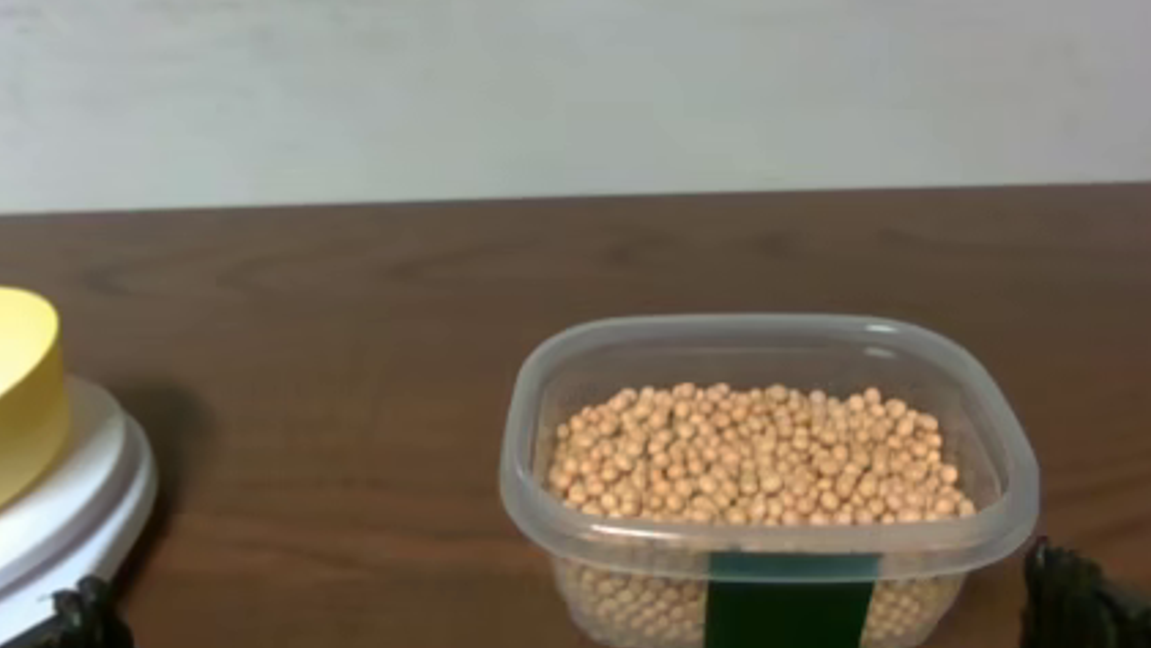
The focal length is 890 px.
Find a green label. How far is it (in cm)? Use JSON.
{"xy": [780, 624], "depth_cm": 26.4}
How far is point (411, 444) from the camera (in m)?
0.40
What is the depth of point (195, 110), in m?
0.60
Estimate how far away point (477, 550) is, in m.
0.34
